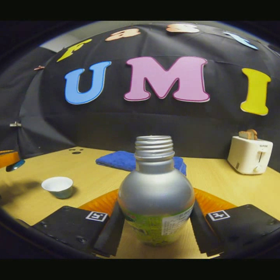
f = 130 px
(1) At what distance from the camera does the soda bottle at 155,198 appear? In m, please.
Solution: Roughly 0.070m.
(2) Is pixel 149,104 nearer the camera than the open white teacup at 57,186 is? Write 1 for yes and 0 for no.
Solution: 0
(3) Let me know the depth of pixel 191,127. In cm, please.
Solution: Roughly 51.5cm.
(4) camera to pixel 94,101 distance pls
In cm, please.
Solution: Approximately 59.4cm.
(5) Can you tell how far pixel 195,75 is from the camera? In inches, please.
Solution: 16.6in, roughly.
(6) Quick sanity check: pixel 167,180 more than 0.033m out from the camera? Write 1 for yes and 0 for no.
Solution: 1
